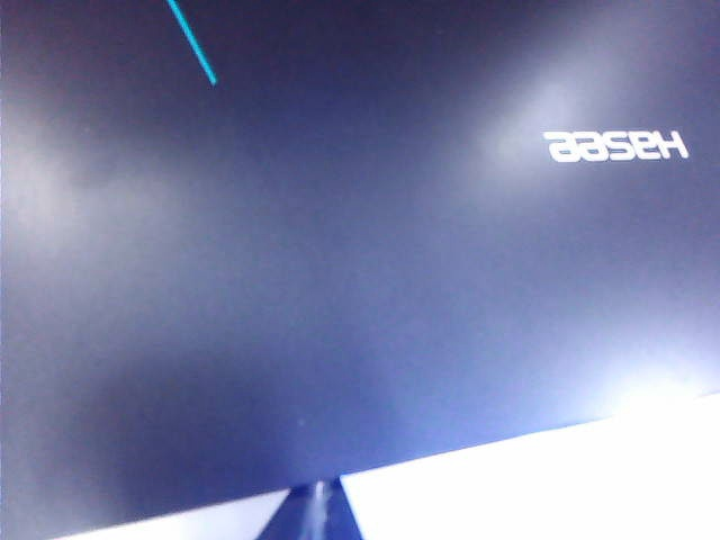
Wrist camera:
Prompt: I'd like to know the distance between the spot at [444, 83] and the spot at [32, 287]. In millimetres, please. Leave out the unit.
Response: 113

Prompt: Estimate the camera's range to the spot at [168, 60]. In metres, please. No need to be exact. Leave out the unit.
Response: 0.13

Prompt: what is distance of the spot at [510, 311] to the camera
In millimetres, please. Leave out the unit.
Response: 122

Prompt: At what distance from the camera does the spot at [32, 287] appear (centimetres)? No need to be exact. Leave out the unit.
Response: 10

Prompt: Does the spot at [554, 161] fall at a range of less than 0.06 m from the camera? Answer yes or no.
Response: no

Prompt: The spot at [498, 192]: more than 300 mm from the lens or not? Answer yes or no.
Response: no

